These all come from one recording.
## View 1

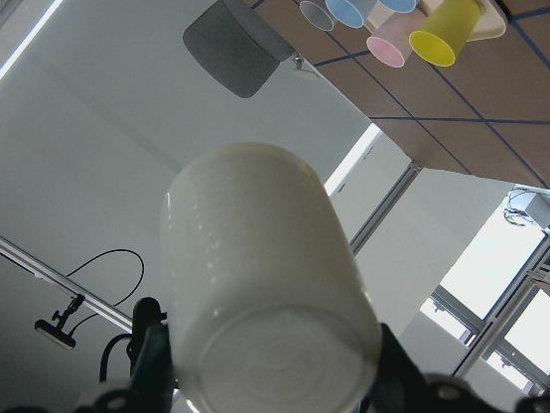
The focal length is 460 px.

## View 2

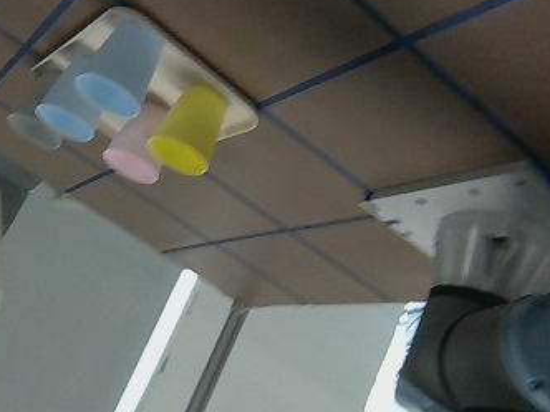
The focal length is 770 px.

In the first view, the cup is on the right.
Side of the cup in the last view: left.
